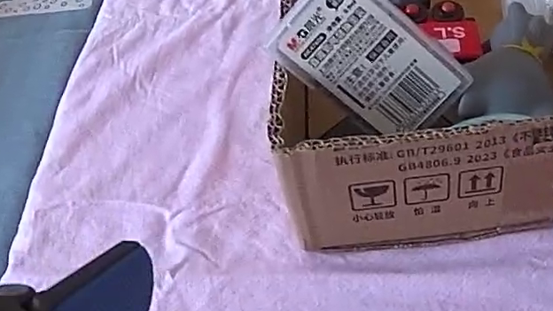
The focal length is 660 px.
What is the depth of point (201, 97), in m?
0.408
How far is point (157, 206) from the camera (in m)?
0.344
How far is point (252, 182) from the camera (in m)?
0.354
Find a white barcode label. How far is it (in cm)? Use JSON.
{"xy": [371, 53], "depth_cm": 30.6}
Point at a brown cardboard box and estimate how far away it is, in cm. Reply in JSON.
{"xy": [540, 180], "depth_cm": 29.3}
